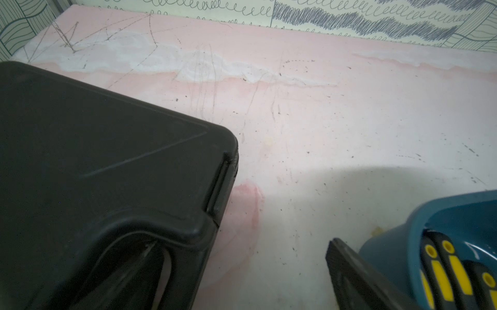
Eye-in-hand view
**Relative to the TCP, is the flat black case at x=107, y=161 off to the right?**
Nope

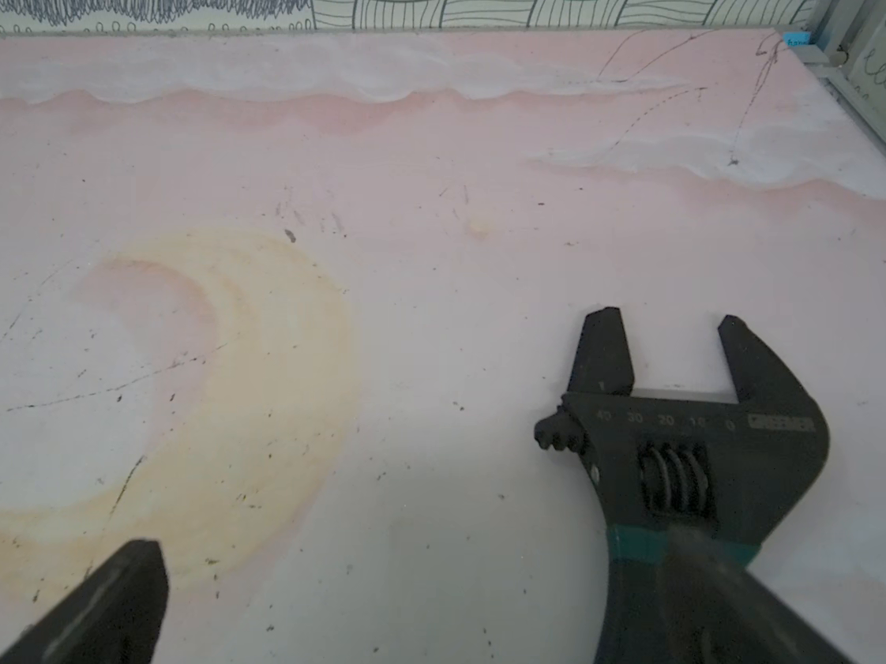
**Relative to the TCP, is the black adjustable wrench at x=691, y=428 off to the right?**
Yep

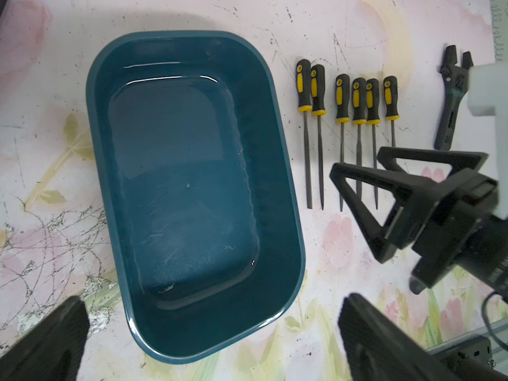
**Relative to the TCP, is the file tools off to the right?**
Yep

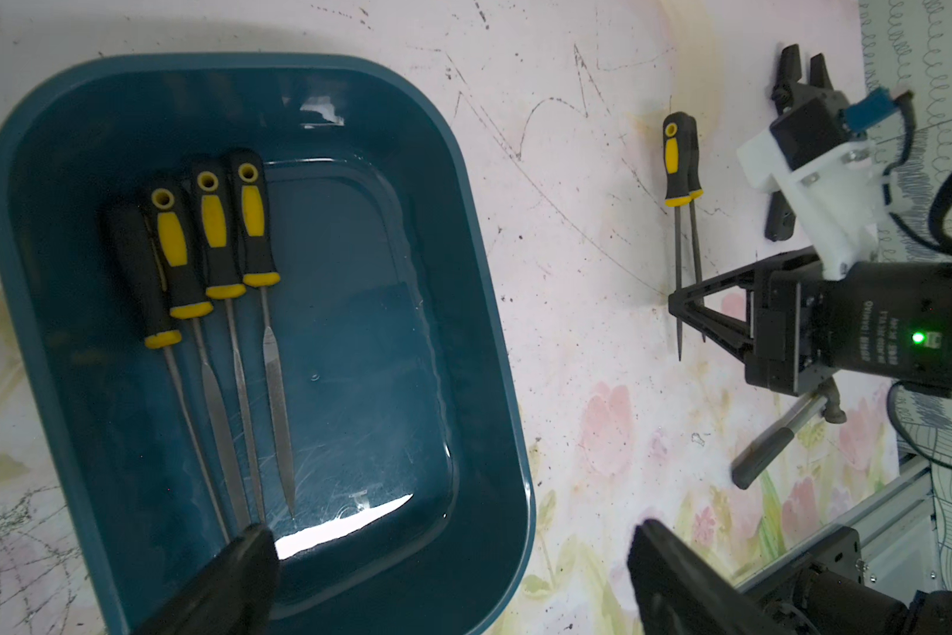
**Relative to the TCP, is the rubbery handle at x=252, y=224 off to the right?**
Nope

